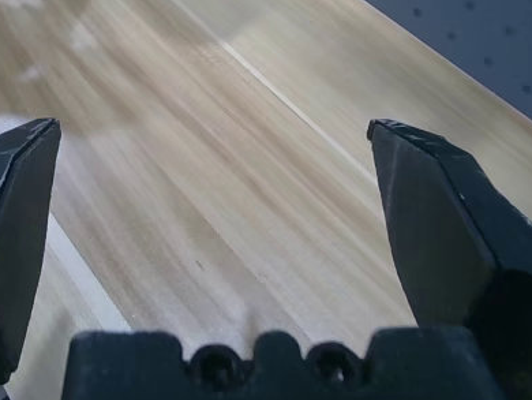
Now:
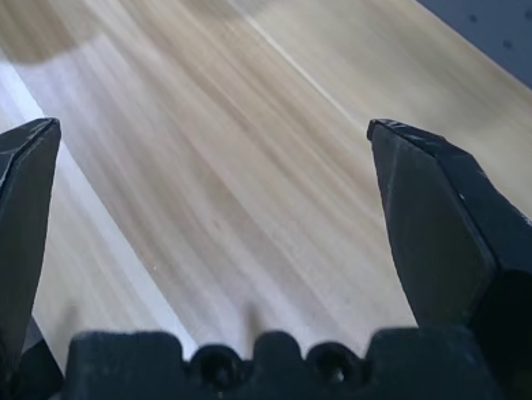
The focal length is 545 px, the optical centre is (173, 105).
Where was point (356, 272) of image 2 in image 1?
[350, 309]
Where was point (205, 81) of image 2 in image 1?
[180, 109]
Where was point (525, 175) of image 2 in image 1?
[517, 196]
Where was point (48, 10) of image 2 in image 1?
[12, 40]
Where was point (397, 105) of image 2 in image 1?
hidden
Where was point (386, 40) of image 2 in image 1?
[365, 61]
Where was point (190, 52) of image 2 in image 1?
[163, 80]
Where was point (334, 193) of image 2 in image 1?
[322, 224]
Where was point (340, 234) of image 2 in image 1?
[331, 268]
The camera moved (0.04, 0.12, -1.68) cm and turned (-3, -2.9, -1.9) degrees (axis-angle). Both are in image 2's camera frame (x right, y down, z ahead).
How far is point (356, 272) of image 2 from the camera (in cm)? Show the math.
In image 1: (350, 309)
Lens distortion: small
Corrected for the turn = (350, 309) rotated by (3, 2.9, 1.9) degrees = (371, 286)
Shift in x = 371 - 356 = 15 px
Pixels from centre = 371 - 173 = 198 px
Depth = (focal length * move right - pixels from centre * move ahead) / shift = (545 * 0.04 - 198 * (-1.68)) / 15 = (21.8 - (-332.64)) / 15 = 354.44 / 15 = 23.6 cm
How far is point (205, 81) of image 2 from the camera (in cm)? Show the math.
In image 1: (180, 109)
Lens distortion: small
Corrected for the turn = (180, 109) rotated by (3, 2.9, 1.9) degrees = (208, 81)
Shift in x = 208 - 205 = 3 px, too small to triangulate
Depth ≈ 30.7 cm
